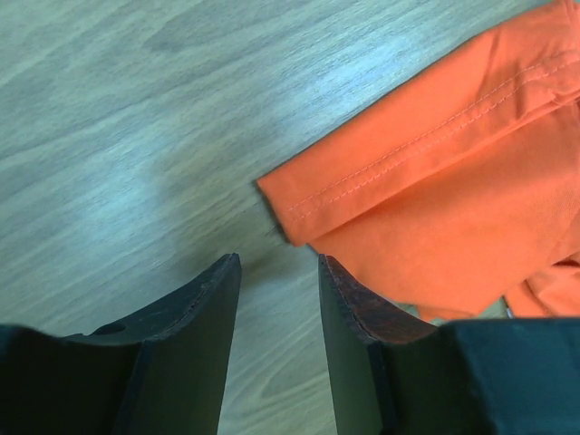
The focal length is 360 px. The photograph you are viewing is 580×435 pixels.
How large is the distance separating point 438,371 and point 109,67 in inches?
6.28

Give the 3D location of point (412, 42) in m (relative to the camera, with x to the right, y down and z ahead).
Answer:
(0.058, -0.087, 0.170)

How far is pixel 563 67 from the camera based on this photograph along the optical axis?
16.3 centimetres

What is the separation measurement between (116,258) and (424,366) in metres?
0.15

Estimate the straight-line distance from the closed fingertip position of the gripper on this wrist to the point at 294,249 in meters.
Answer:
0.03

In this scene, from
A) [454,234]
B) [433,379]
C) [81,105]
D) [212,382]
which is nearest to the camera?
[433,379]

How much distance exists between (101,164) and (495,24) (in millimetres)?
201

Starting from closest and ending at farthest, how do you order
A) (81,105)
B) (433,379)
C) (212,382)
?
(433,379) → (212,382) → (81,105)

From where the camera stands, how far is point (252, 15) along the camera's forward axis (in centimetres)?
15.1

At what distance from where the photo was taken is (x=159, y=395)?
61 millimetres

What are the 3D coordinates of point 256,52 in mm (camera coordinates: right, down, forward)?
(-16, -75, 154)

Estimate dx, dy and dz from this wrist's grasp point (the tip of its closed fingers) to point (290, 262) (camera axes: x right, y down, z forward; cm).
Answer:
(0.5, 0.4, 2.8)

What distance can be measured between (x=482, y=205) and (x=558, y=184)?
0.118 feet

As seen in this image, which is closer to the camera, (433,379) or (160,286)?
(433,379)

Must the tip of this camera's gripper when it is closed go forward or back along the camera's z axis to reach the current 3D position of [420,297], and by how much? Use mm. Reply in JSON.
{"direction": "forward", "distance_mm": 23}

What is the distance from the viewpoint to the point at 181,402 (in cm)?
7.2

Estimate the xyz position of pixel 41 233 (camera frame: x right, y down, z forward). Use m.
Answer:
(-0.107, 0.005, 0.149)

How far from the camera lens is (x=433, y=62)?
0.17 m

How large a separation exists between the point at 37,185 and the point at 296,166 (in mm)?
109

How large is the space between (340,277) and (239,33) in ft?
0.37

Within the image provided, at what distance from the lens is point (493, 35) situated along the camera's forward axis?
16.7 centimetres

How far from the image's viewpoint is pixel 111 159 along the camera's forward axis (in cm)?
14.9

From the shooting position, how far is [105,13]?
0.455 feet

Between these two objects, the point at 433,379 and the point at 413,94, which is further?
the point at 413,94

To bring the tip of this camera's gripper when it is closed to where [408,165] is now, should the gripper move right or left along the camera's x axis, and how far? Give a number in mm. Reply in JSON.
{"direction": "right", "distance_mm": 60}

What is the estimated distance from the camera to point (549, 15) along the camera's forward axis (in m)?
0.17
